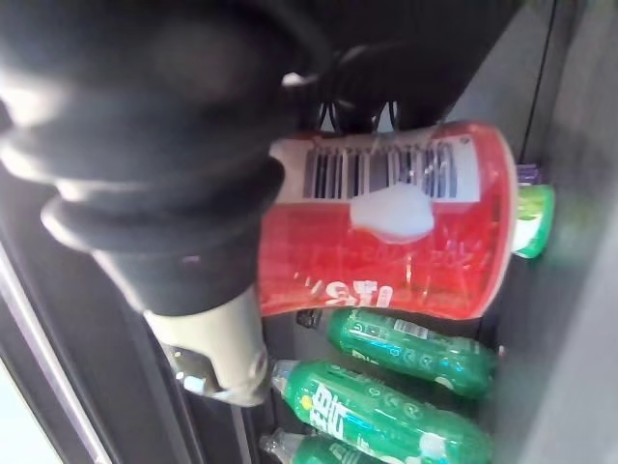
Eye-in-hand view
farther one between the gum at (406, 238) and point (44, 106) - The gum at (406, 238).
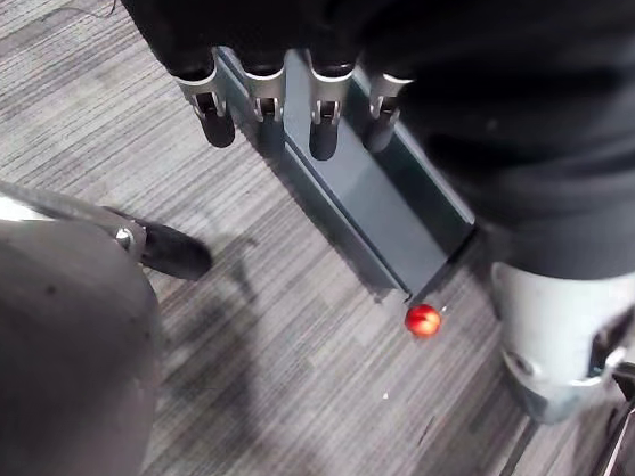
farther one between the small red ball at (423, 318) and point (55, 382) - The small red ball at (423, 318).
